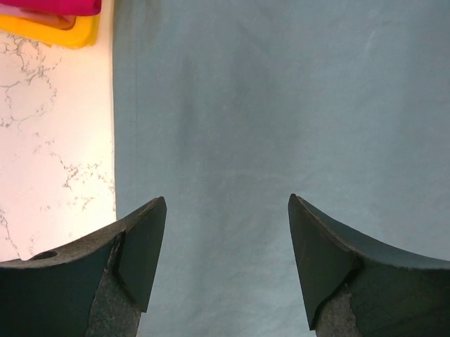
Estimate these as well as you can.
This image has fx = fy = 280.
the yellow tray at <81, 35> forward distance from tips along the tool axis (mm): 140
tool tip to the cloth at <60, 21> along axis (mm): 143
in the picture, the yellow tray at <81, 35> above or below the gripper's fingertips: above
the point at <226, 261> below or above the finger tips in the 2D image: below
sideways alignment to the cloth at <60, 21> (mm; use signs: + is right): -129
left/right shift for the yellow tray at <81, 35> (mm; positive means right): -115
